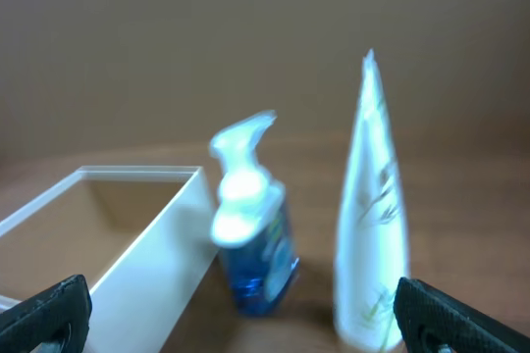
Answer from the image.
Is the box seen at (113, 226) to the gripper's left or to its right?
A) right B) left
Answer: B
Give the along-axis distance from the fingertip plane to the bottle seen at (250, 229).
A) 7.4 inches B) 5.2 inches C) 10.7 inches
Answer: B
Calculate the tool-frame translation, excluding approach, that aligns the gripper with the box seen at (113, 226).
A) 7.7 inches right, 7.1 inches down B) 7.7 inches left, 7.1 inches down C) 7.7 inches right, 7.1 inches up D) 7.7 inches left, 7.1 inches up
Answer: B
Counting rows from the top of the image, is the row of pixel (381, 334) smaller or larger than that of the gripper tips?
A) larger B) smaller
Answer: A
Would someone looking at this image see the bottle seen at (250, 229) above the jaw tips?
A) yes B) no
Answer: A
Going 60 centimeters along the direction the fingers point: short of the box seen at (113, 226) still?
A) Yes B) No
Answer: B
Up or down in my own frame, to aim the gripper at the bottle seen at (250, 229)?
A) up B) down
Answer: B
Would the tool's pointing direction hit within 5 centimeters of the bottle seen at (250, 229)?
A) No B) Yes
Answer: A
